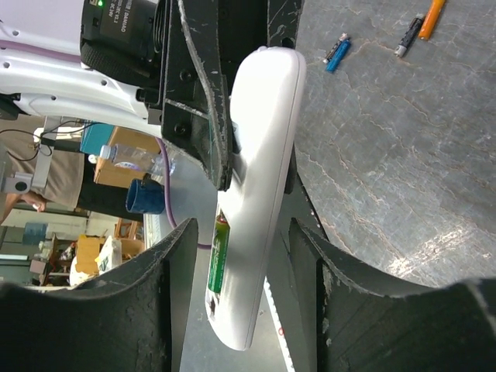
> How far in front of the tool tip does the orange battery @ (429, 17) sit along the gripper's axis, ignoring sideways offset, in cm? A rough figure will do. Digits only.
23
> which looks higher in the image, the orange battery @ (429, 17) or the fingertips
the orange battery @ (429, 17)
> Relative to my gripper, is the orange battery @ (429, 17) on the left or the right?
right
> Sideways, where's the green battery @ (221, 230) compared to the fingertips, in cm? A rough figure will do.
1 left
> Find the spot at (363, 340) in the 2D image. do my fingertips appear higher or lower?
higher
